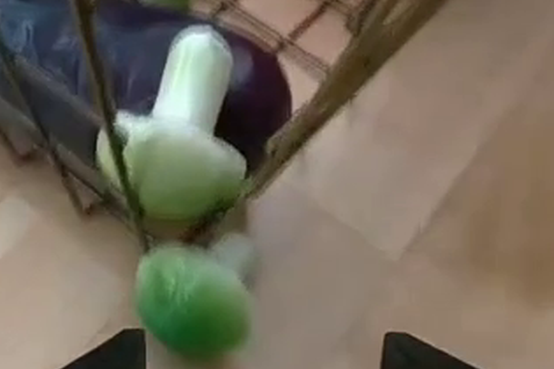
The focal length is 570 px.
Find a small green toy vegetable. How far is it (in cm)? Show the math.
Location: (196, 299)
Endpoints: (134, 300), (250, 300)
Size in pixels = 250 − 134 = 116 px
True size ≈ 2.5 cm
Depth = focal length × true size / size in pixels = 570 × 2.5 / 116 = 12.3 cm
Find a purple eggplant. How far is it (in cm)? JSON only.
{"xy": [159, 62], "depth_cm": 12.2}
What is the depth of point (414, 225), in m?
0.159
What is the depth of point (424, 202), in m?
0.164
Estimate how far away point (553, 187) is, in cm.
17.3
